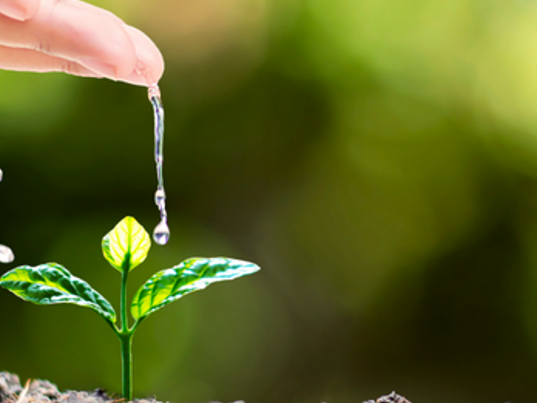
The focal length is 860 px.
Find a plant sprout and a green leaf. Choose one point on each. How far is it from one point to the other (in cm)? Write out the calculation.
Plant sprout: pixel (122, 260), depth ≈ 25.1 cm
Green leaf: pixel (185, 281), depth ≈ 24.0 cm
Difference in the image plane ≈ 2.0 cm
Depth difference = 25.1 − 24.0 = 1.1 cm
Distance = √(difference in the image plane² + depth difference²) = √(2.0² + 1.1²) = 2.3 cm
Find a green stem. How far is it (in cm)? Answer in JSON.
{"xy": [125, 340], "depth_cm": 24.1}
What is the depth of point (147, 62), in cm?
23.0
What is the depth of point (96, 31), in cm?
20.8
